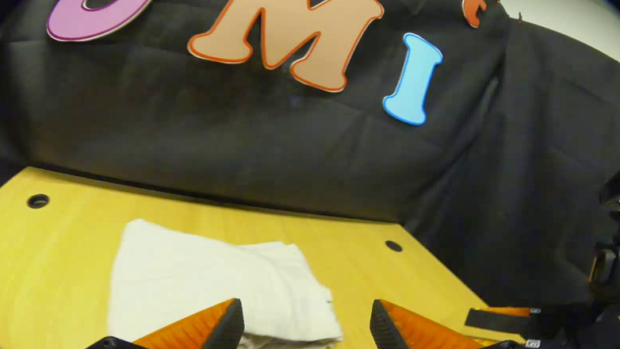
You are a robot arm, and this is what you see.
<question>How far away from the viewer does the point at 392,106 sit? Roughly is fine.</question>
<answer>51 centimetres.</answer>
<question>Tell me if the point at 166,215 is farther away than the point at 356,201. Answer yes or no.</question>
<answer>No.</answer>
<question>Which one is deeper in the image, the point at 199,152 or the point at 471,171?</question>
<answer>The point at 471,171.</answer>
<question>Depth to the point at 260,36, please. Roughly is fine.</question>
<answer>36 centimetres.</answer>
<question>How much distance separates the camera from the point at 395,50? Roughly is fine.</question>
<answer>45 centimetres.</answer>
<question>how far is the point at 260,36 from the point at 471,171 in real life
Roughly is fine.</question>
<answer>69 centimetres.</answer>
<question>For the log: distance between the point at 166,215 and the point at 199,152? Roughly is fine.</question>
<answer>14 centimetres.</answer>
